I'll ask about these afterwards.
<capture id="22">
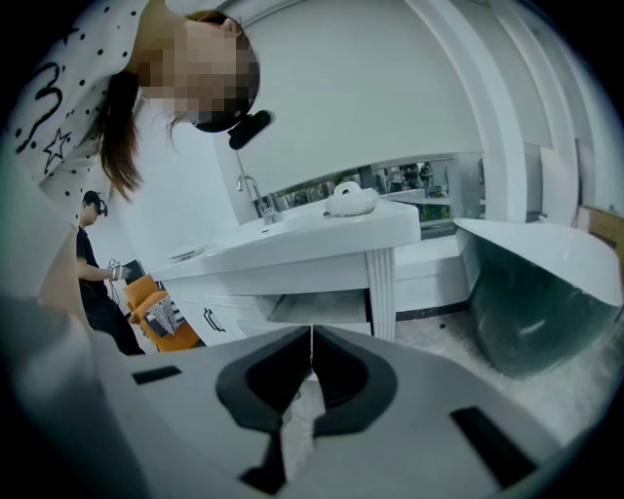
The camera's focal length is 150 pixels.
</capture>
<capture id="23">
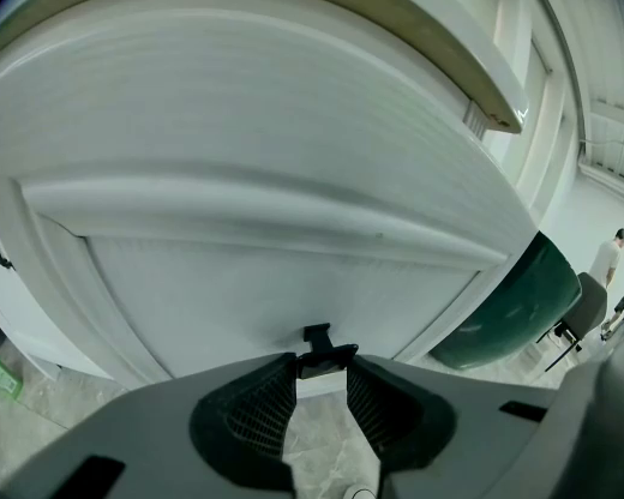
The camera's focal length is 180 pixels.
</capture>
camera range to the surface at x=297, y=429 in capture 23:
0.339 m
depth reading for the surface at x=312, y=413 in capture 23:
0.375 m
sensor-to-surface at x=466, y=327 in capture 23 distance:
0.500 m
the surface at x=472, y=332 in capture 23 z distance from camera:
0.481 m
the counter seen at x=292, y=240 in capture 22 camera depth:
0.228 m
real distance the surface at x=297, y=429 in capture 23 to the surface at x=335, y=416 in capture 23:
0.109 m
